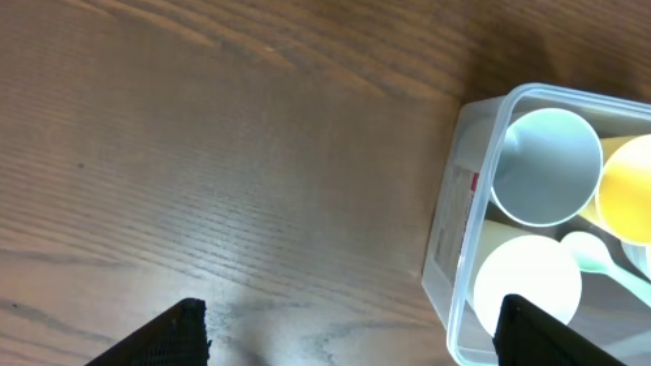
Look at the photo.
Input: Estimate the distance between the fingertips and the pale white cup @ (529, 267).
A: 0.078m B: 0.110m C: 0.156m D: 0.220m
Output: D
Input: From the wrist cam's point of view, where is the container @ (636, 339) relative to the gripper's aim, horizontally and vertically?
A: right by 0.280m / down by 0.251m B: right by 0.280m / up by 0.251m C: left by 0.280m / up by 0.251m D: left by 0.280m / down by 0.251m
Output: A
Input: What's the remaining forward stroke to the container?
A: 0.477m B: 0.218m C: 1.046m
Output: B
